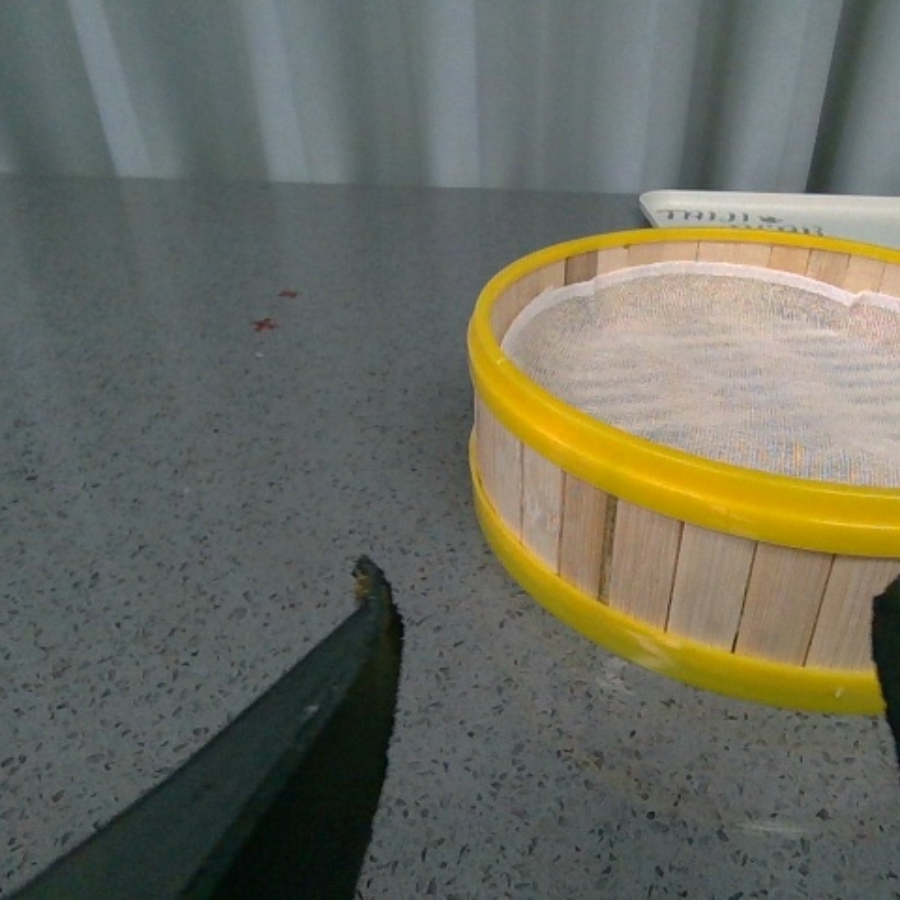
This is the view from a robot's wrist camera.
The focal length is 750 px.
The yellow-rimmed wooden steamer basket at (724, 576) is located 86 mm from the end effector's fingertips.
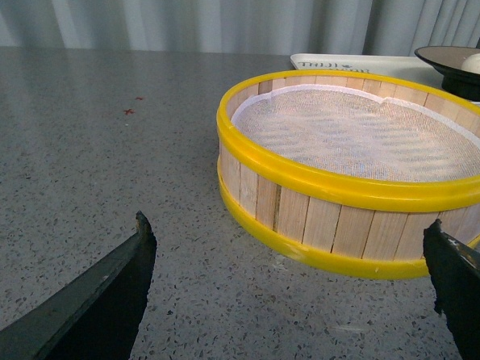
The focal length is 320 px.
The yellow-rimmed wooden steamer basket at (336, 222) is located 85 mm from the end effector's fingertips.
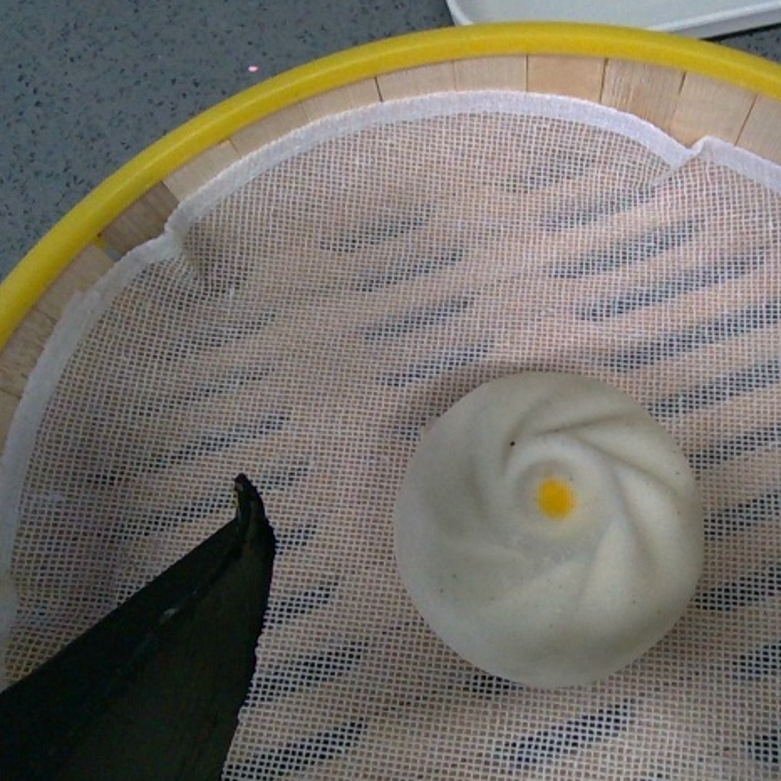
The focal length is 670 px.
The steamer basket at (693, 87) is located 103 mm from the end effector's fingertips.
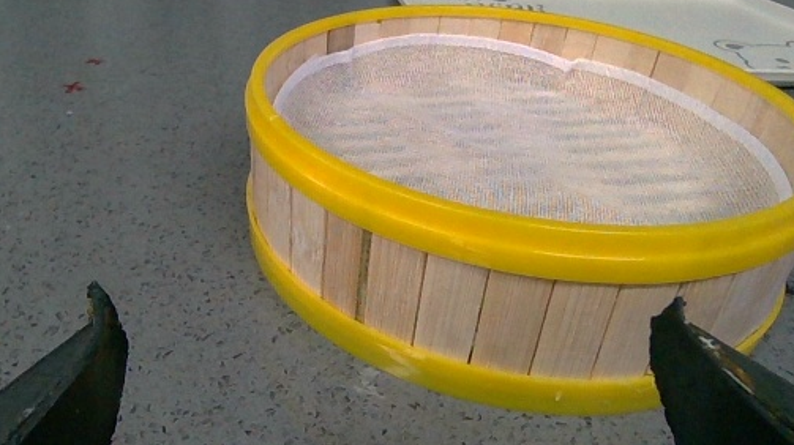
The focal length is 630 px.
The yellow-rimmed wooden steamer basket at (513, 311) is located 88 mm from the end effector's fingertips.
